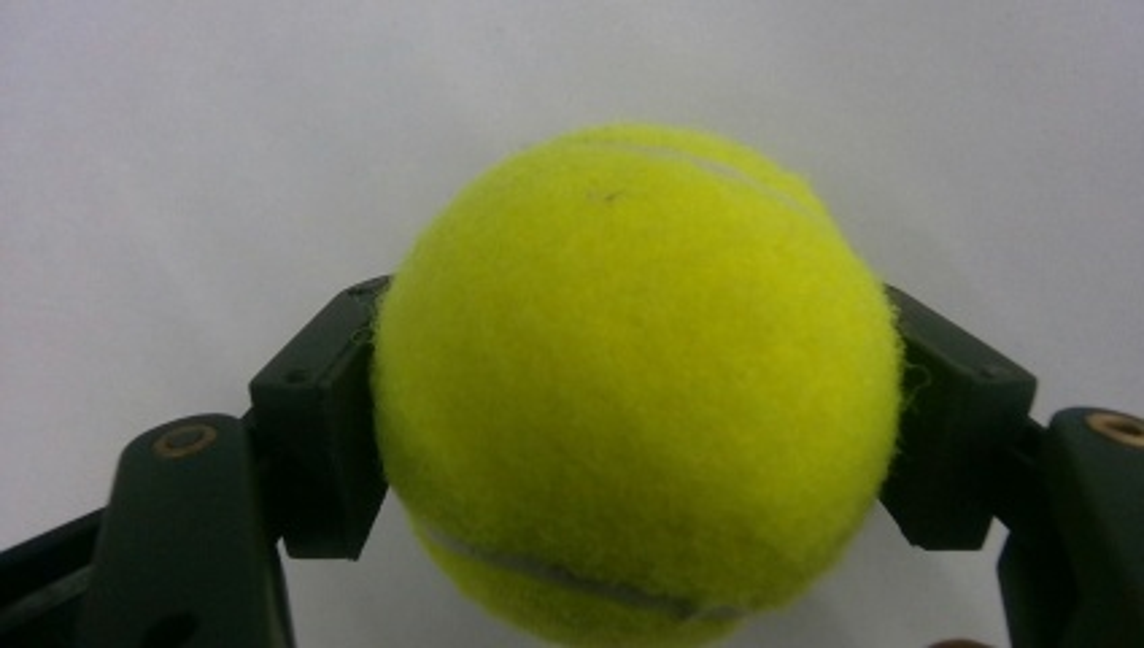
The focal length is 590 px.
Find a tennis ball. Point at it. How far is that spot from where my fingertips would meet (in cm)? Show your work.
Where the fingertips would meet: pixel (617, 368), depth ≈ 11.2 cm
Tennis ball: pixel (638, 360), depth ≈ 6.4 cm
Forward = object depth − fingertip depth = 6.4 − 11.2 = -4.8 cm
Right of the fingertips ≈ -0.2 cm
Down from the fingertips ≈ -0.4 cm
Total distance = √(forward² + right² + down²) = √((-4.8)² + (-0.2)² + (-0.4)²) = 4.8 cm
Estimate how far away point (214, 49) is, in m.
0.12
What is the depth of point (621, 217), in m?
0.07
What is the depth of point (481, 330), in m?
0.07
